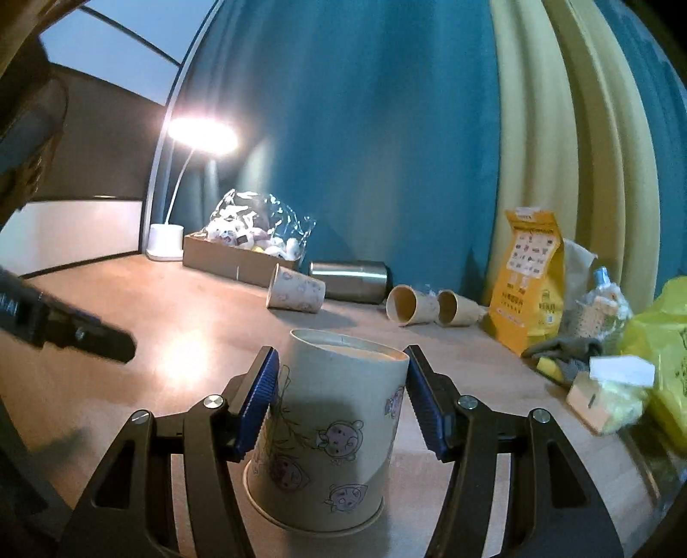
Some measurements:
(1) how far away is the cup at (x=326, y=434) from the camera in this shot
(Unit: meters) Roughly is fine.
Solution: 0.08 meters, roughly.
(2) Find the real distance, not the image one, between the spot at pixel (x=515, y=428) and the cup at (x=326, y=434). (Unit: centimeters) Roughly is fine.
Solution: It comes to 7 centimeters.
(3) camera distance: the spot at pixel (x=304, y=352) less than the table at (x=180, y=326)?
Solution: Yep.
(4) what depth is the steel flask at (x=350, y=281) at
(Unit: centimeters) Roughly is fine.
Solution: Its depth is about 50 centimeters.
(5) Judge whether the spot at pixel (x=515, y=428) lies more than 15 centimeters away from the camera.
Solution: Nope.
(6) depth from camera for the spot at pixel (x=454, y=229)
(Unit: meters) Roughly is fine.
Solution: Maybe 0.56 meters.
